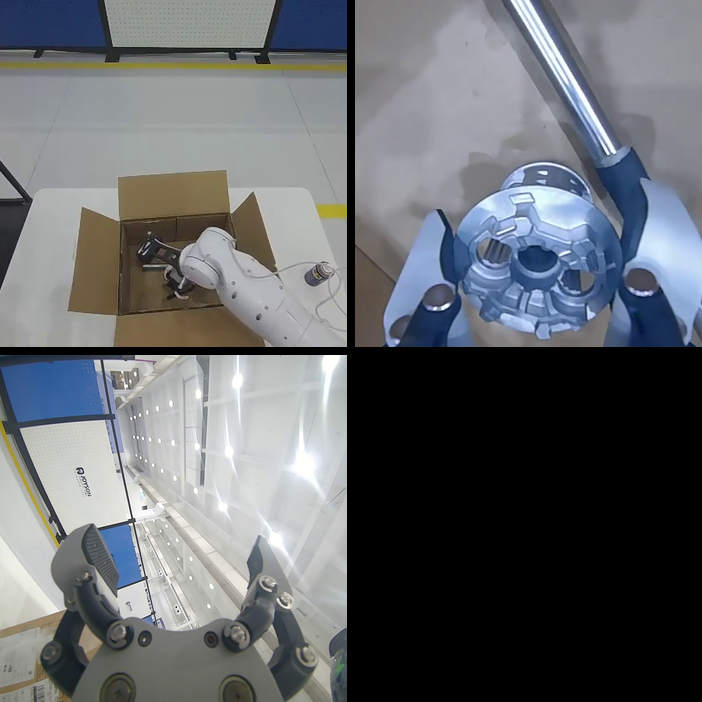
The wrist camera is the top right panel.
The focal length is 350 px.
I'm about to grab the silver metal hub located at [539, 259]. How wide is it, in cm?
Around 5.4 centimeters.
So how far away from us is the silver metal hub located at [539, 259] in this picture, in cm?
Around 12.3 centimeters.
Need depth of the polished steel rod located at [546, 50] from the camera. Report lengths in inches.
Around 5.2 inches.
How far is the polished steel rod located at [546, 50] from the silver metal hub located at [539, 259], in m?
Around 0.079 meters.
